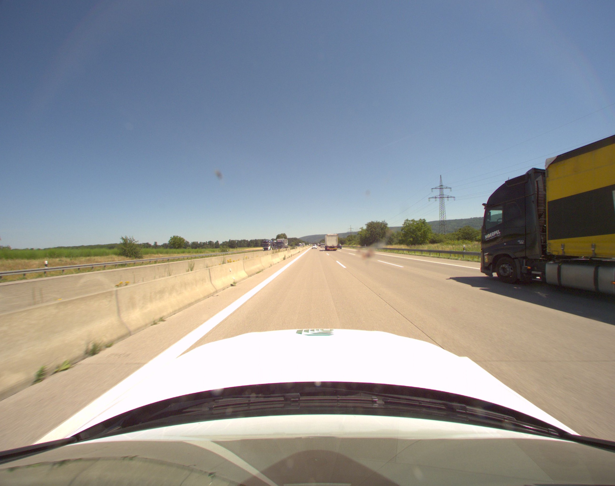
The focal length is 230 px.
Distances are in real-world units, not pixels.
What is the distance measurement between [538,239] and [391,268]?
298 inches

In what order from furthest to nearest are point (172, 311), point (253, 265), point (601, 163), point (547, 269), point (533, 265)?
point (253, 265) → point (533, 265) → point (547, 269) → point (601, 163) → point (172, 311)

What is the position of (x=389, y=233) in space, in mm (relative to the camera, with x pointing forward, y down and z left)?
(76065, -2728, -25643)

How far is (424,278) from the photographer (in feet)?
32.4

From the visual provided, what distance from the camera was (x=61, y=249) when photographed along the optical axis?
1191 inches

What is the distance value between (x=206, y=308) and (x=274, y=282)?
12.9ft

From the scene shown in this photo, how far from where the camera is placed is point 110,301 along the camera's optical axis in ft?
12.7

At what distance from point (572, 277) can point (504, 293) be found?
5.27ft

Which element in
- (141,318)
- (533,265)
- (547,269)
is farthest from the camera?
(533,265)

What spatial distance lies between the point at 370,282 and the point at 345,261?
471 inches

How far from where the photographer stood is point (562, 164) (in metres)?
6.83

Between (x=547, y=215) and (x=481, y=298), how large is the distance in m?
3.38

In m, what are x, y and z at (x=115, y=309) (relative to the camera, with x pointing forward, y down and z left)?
(3.93, 1.14, 3.35)

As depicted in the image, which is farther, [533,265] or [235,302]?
[533,265]

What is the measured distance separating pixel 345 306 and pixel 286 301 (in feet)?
5.43

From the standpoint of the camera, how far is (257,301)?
249 inches

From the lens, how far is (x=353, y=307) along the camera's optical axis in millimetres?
5527

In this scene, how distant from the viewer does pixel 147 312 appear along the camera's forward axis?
4.52 m

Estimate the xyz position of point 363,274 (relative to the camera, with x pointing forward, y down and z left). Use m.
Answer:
(11.22, 1.60, -2.53)

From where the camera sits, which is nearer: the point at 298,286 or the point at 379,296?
the point at 379,296

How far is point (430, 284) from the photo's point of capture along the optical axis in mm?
8282

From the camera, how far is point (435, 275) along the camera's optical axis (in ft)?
34.7

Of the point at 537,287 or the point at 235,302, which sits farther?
the point at 537,287
